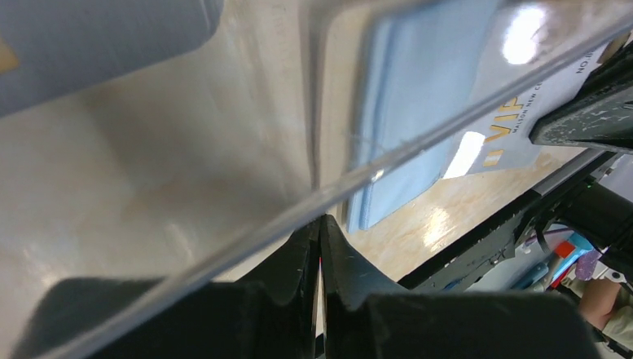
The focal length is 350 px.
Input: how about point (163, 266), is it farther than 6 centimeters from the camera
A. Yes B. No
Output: A
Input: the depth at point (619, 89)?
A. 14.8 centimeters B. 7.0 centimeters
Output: A
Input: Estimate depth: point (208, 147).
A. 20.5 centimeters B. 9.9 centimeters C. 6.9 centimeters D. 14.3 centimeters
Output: B
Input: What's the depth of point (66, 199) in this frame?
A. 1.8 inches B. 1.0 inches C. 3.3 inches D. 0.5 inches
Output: C
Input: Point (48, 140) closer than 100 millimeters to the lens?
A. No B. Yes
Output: B
